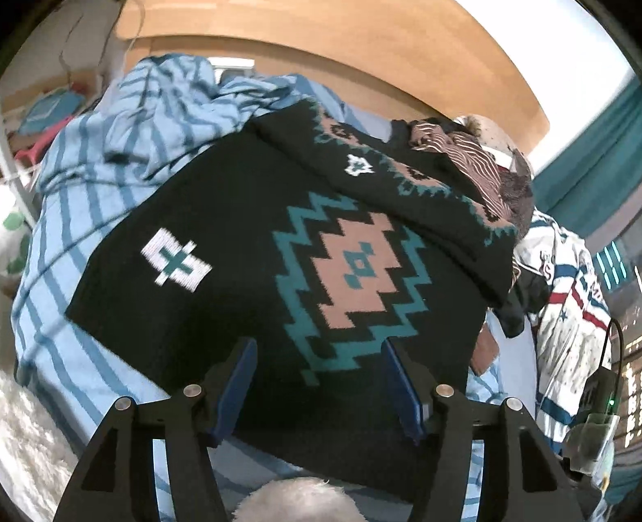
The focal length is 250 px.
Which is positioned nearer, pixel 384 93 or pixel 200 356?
pixel 200 356

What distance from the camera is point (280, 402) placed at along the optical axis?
0.638 ft

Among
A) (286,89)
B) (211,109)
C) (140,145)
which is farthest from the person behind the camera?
(286,89)

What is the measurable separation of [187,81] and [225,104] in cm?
10.3

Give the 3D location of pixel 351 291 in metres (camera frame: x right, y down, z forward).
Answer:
(0.035, 0.035, 0.289)

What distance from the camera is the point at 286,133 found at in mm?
346

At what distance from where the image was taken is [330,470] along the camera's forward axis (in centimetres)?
17.1

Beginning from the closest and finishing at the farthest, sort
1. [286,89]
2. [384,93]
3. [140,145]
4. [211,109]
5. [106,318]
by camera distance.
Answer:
[106,318] < [140,145] < [211,109] < [286,89] < [384,93]

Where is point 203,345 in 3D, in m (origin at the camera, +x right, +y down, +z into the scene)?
(-0.102, 0.073, 0.191)

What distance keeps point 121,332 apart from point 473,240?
18.56 inches

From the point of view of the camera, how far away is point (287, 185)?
1.054 ft

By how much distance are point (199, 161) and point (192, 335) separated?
20.6 centimetres

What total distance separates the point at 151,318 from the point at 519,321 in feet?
1.98

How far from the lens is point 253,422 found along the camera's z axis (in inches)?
6.90

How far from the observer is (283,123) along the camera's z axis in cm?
34.8

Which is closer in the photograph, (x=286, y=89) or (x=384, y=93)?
(x=286, y=89)

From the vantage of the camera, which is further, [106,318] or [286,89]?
[286,89]

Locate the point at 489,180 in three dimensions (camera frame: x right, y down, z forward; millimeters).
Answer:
(419, -205, 500)

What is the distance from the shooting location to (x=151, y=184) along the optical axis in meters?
0.23

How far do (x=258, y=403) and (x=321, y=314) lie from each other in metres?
0.11

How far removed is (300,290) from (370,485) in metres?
0.22

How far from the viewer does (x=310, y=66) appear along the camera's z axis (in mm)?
459

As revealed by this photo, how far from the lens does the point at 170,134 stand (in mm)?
227
